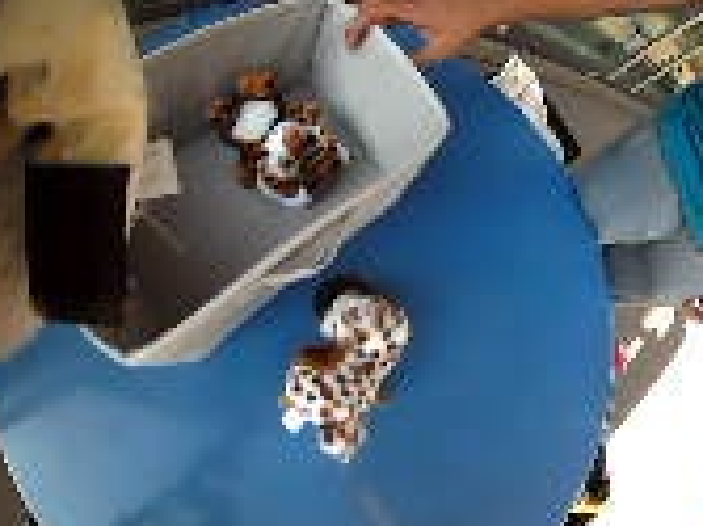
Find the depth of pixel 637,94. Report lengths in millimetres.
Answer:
1950
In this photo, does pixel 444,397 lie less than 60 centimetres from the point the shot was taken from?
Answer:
Yes
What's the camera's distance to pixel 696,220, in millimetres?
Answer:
310
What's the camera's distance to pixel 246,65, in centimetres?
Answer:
34.0
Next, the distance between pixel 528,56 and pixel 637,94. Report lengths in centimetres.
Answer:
154.3
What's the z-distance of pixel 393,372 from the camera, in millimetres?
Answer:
370
